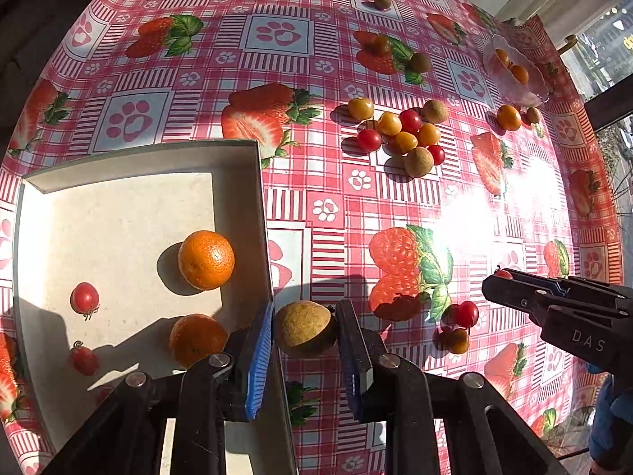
If a depth map placed the brown round fruit at (303, 328) at the distance where the orange fruit at (206, 256) really is, would the mapped distance for the brown round fruit at (303, 328) be too low or too high?
Too high.
To slide the brown round fruit at (303, 328) horizontally in the image until it touches the orange fruit at (206, 256), which way does the brown round fruit at (303, 328) move, left or right?
Left.
Which side of the brown round fruit at (303, 328), right or left as the camera sees it, would you poke so that it slides farther from the orange fruit at (206, 256)?
Left.
Would it be correct to say the brown round fruit at (303, 328) sits farther from the lens than the orange fruit at (206, 256)?
No.
Calling sorted(objects, key=lambda o: o.y) on pixel coordinates with y pointing down, which is last, the orange fruit at (206, 256) or the brown round fruit at (303, 328)?
The brown round fruit.
